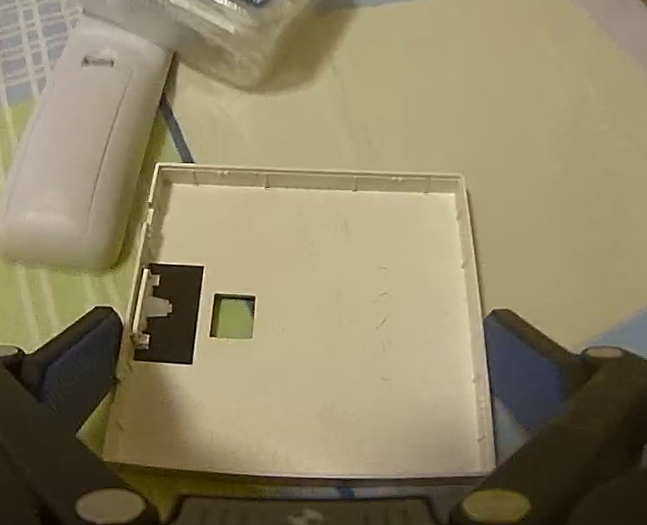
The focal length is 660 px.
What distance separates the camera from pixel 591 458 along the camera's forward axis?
2.87 inches

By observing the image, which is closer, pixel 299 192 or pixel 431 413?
pixel 431 413

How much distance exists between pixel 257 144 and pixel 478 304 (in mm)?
83

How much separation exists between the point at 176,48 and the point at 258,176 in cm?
5.8

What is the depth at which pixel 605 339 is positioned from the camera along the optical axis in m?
0.169

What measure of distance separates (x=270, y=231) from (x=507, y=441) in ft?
0.267

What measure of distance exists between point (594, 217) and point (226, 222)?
0.110 meters

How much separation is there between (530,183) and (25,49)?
18.3 cm

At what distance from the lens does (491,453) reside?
0.146m

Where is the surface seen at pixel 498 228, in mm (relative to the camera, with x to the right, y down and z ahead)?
(50, -9, 187)

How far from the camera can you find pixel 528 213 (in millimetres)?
190

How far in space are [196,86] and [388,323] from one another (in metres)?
0.104

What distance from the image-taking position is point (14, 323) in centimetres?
16.2

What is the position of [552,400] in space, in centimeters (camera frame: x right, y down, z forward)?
(4.1, 2.6, 11.4)

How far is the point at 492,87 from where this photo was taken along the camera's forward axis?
0.217 meters

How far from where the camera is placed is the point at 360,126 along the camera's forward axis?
20.5cm

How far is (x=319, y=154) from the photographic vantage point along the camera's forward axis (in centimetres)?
19.8

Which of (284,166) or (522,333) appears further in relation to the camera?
(284,166)

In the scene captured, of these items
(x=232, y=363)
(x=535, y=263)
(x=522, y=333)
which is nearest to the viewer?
(x=522, y=333)

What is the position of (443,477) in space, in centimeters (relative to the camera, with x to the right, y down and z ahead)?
(2.7, 4.9, 14.3)

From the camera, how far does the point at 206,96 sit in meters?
0.208

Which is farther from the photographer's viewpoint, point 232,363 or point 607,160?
point 607,160

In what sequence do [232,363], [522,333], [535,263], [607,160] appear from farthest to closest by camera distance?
[607,160], [535,263], [232,363], [522,333]
